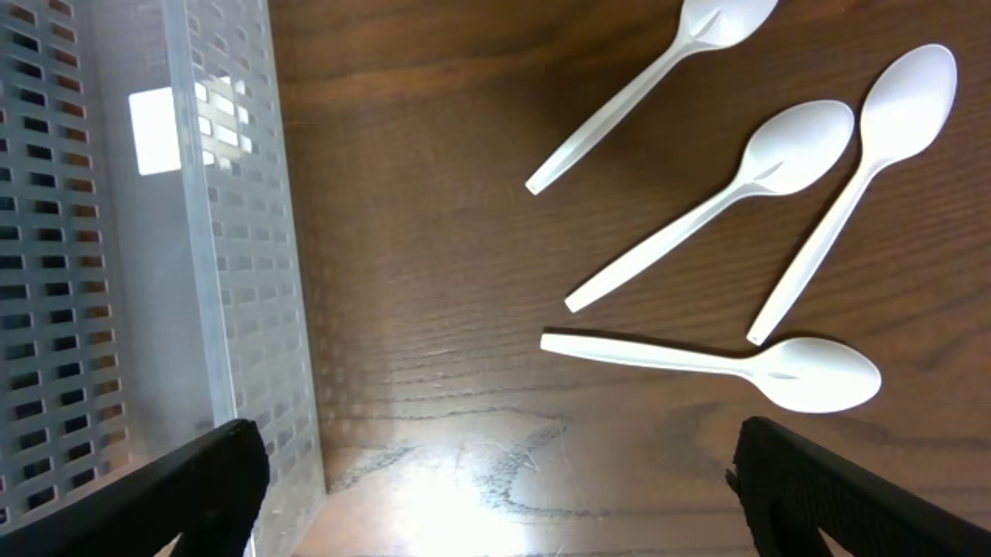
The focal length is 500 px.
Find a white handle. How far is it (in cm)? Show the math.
Position in the image: (807, 262)
Edge pixels: (753, 343), (872, 164)
Apparent span = √((872 - 753)² + (343 - 164)²) = 215 px
Actual span ≈ 10.4 cm
Depth = focal length · actual span / apparent span = 500 · 10.4 / 215 = 24.2 cm
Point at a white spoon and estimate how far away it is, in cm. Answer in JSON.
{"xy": [909, 99], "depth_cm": 23.8}
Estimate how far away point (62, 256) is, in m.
0.247
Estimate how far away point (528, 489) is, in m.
0.264
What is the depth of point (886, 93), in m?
0.239
